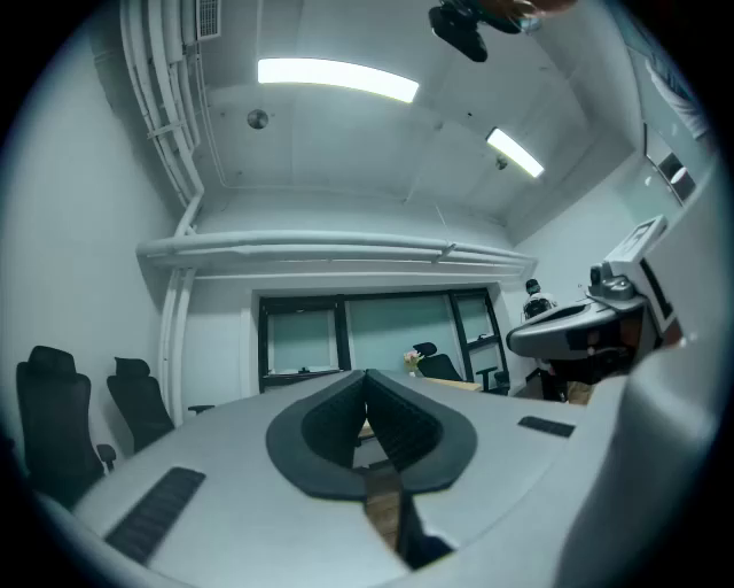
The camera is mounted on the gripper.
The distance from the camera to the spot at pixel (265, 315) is 173.4 cm.
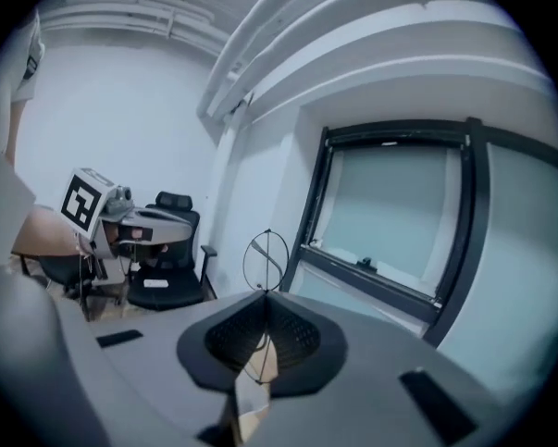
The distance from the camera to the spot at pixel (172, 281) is 77.9 cm.
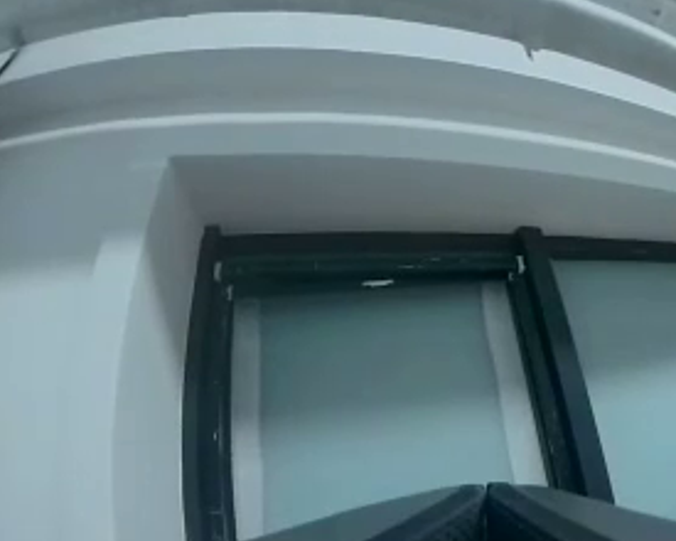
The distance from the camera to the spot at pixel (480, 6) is 68.3 cm.
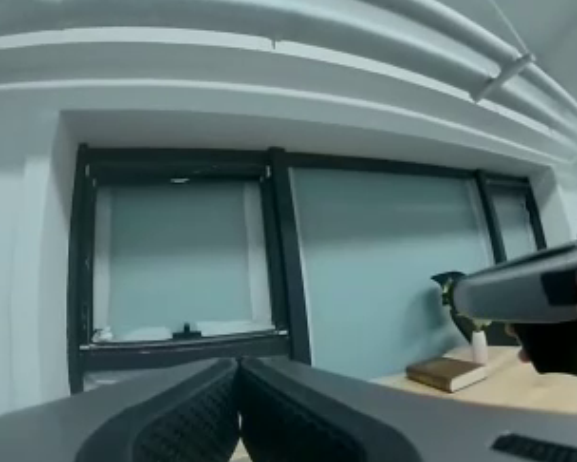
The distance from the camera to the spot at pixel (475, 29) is 100.3 cm.
